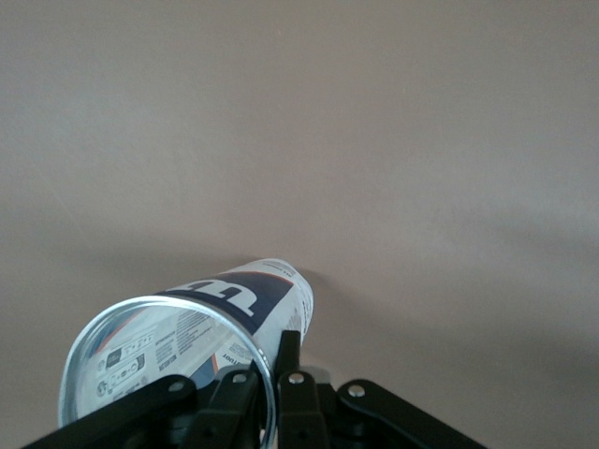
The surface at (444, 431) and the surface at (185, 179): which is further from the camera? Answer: the surface at (185, 179)
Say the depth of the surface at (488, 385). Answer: about 34.3 cm
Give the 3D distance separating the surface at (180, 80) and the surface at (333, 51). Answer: about 15.2 cm
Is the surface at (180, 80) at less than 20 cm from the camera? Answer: no
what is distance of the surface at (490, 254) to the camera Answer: about 34.4 cm
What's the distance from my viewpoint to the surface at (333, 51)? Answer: about 34.9 cm
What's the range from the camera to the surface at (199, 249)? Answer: about 35.3 cm
